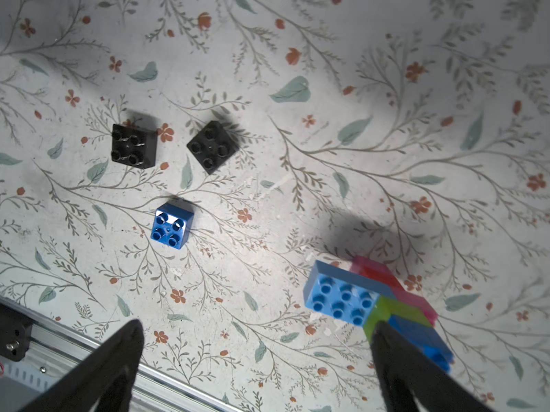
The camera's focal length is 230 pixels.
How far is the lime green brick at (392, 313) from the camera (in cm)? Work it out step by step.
Real span ~ 3.9 cm
Edge pixels: (366, 320), (419, 308)
Span in the image = sqrt((419 - 366)**2 + (320 - 308)**2) = 54 px
Depth = focal length * real span / span in the image = 230 * 3.9 / 54 = 16.6 cm
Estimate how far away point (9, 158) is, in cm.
24.0
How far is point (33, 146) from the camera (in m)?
0.234
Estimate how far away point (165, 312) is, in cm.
27.3
